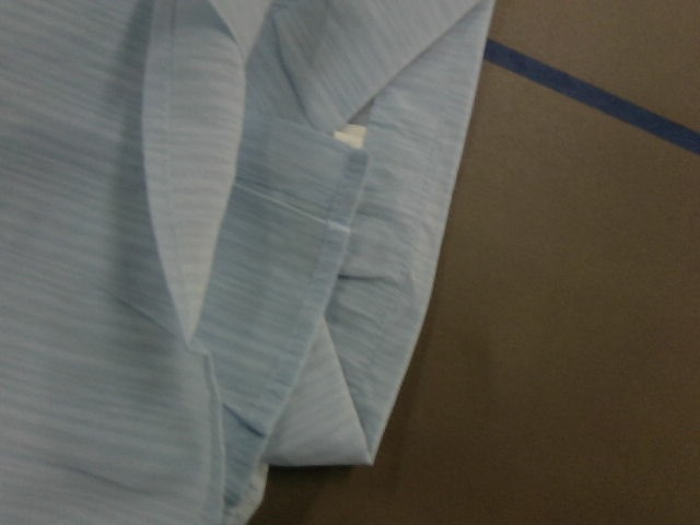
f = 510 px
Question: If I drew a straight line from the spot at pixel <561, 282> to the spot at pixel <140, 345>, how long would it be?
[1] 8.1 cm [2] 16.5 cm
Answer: 2

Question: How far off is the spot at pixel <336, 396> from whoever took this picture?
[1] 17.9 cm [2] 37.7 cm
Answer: 1

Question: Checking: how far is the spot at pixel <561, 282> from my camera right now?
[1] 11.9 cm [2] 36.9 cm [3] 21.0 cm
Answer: 3

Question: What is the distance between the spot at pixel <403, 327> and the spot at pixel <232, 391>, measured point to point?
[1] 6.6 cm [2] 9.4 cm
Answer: 1

